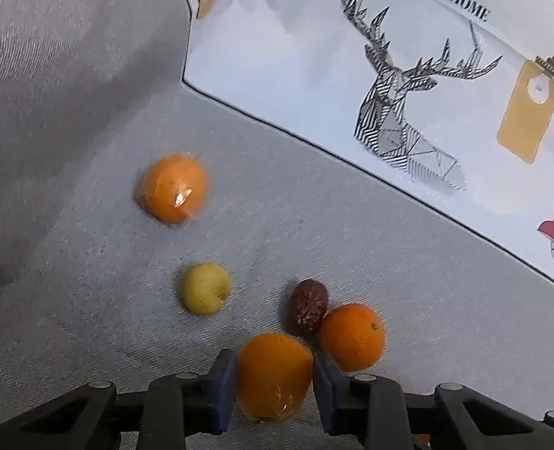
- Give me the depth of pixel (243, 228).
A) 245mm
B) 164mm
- A) 245mm
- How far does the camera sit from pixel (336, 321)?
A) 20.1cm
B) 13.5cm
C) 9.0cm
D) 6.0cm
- A) 20.1cm
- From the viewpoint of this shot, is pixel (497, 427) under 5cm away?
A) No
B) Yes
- A) No
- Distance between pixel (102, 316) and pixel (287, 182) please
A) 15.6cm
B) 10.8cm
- A) 15.6cm
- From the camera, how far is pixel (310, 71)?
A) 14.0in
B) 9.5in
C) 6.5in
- A) 14.0in
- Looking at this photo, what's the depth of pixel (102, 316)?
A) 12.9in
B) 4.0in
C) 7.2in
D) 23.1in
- C) 7.2in
